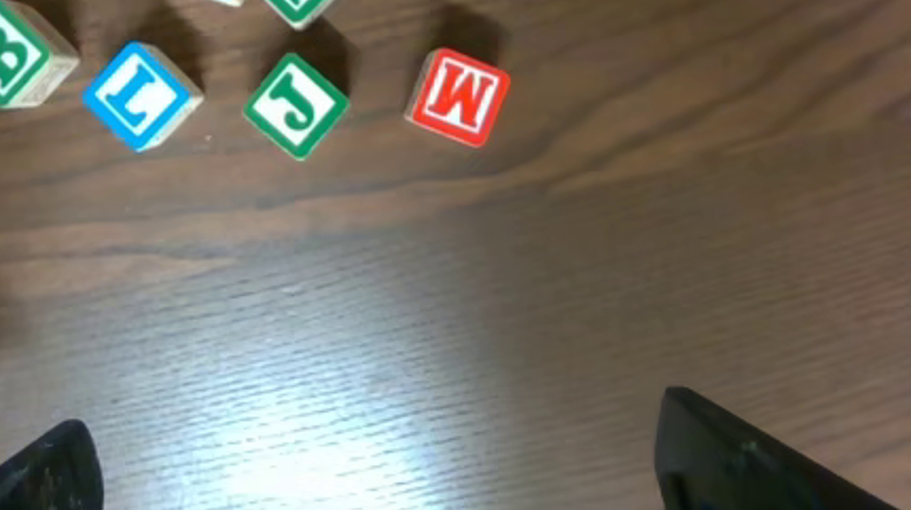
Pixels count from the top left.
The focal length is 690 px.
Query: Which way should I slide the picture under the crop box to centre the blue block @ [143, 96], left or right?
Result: right
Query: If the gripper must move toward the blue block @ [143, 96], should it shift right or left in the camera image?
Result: left
